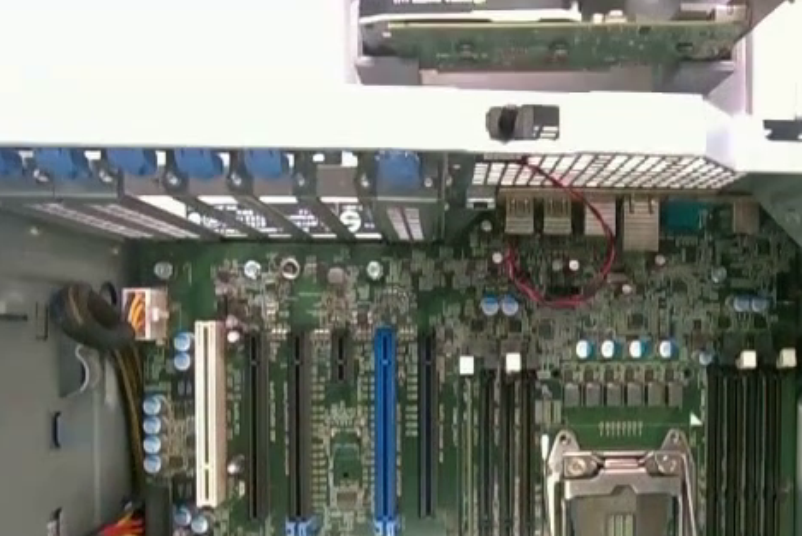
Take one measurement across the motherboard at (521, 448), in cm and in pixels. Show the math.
Physical size ≈ 31.9 cm
Endpoints: (147, 479), (791, 426)
Size in the image = √((791 − 147)² + (479 − 426)²) = 646 px
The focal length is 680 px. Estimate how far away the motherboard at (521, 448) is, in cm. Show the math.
Distance = focal length × physical size ÷ size in the image = 680 × 31.9 ÷ 646 = 33.6 cm
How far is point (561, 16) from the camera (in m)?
0.27
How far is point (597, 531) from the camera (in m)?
0.33
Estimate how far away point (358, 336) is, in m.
0.33
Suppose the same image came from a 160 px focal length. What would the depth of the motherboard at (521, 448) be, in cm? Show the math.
Distance = focal length × physical size ÷ size in the image = 160 × 31.9 ÷ 646 = 7.9 cm
